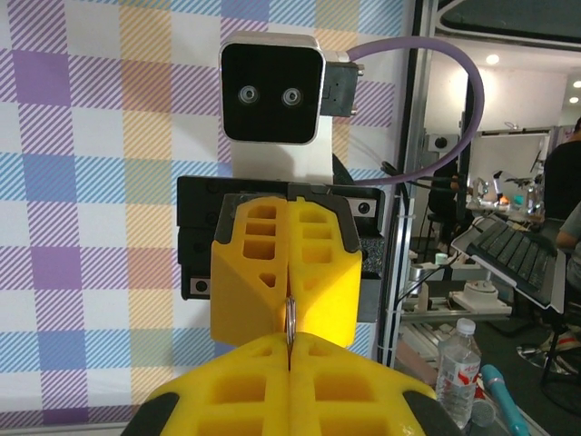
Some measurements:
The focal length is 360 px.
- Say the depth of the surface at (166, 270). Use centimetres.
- 72.2cm
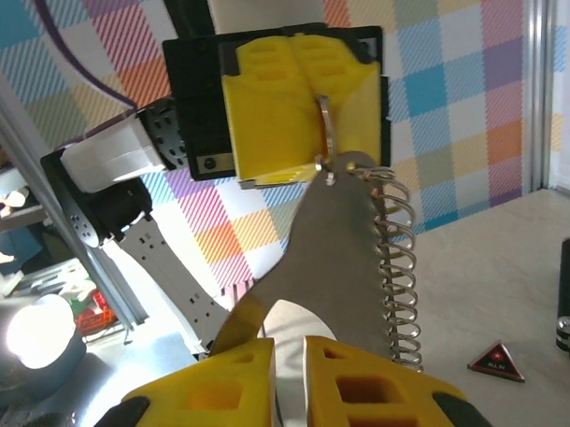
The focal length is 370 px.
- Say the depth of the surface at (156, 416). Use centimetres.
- 5.8cm
